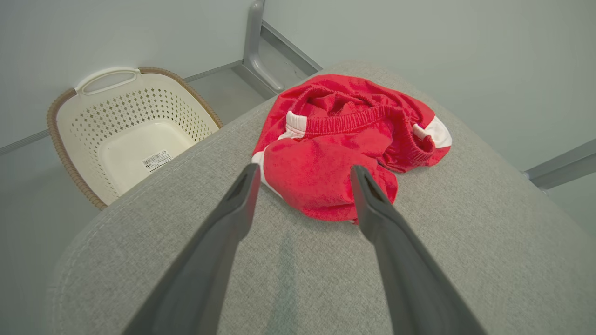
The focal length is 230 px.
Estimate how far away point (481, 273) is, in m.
0.21
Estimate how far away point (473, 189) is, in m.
0.27
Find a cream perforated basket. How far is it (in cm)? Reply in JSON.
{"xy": [139, 110], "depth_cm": 54.0}
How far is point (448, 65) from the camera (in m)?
0.56
